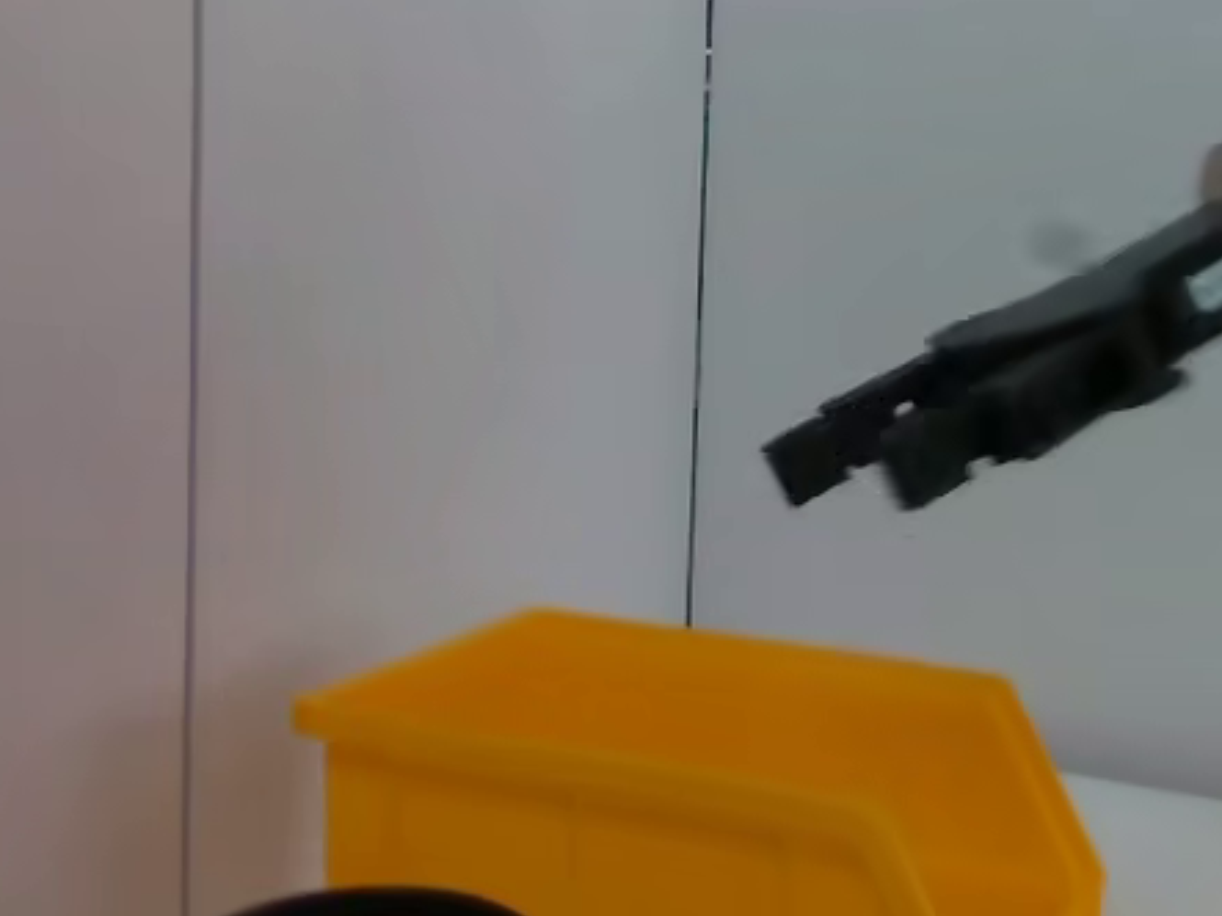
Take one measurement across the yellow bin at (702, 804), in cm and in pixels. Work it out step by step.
Physical size ≈ 22.9 cm
Opposite edges: (329, 797), (1066, 797)
Size in pixels = 1066 - 329 = 737 px
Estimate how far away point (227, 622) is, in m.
0.586
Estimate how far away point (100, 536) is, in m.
0.528
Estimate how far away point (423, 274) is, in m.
0.679
